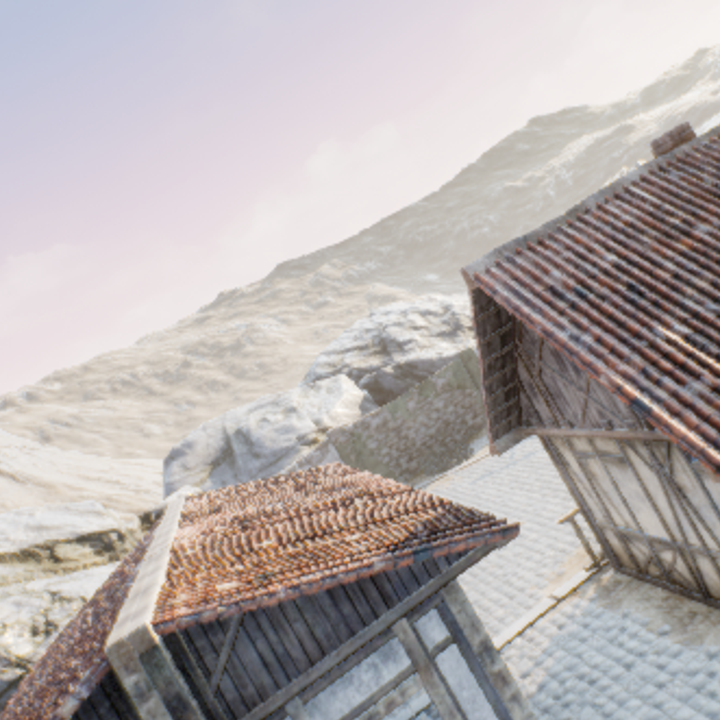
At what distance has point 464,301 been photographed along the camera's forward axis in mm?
42695

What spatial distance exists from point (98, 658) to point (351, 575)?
265 centimetres

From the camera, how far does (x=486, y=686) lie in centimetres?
829

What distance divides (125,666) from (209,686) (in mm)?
904

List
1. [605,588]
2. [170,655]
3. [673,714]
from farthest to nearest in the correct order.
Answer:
[605,588] > [673,714] > [170,655]

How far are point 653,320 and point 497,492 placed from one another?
12975mm

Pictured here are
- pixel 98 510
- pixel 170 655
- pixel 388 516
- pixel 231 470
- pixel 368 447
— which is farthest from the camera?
pixel 231 470

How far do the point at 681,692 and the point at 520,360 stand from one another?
16.0 feet

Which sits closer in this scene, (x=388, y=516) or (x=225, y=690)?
(x=225, y=690)

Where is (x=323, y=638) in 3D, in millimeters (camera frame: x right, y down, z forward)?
(-359, 2988, 7943)

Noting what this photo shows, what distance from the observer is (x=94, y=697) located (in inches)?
295

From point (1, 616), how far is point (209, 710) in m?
14.5

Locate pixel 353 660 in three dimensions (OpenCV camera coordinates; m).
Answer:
(-0.03, 3.25, 8.00)

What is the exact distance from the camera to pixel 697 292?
831 cm

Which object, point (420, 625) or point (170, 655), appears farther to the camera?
point (420, 625)

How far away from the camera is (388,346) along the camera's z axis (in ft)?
122

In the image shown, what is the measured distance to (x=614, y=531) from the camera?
1182 cm

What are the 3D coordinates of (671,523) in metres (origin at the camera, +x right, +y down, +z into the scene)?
(4.52, 2.31, 10.00)

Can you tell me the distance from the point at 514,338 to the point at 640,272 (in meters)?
2.42

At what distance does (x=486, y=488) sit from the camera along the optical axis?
21.4 metres

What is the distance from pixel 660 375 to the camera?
7.62m

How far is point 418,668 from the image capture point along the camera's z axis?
8.13m

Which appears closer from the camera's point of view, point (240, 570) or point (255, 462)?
point (240, 570)
